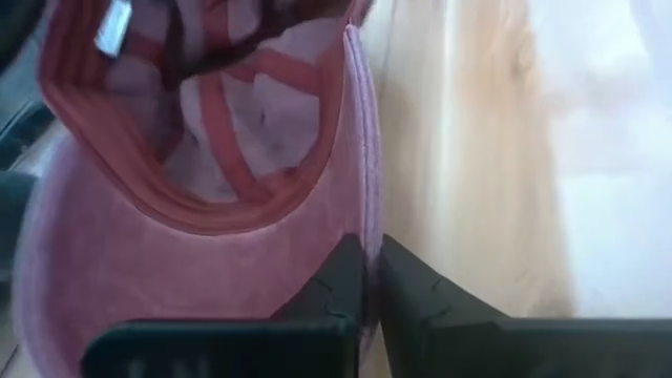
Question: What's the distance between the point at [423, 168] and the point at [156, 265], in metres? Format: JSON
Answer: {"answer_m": 0.128}

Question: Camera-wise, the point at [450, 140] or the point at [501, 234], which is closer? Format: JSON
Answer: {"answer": "point at [501, 234]"}

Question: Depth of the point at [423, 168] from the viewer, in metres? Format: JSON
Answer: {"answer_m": 0.150}

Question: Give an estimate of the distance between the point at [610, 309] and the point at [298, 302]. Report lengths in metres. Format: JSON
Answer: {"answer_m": 0.099}

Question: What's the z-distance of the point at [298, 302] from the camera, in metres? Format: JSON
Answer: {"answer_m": 0.063}

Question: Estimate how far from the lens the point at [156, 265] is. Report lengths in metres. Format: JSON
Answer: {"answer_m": 0.155}

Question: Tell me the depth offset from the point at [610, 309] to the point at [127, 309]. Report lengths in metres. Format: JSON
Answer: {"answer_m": 0.047}

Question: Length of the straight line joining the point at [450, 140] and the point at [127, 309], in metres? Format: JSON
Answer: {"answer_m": 0.162}

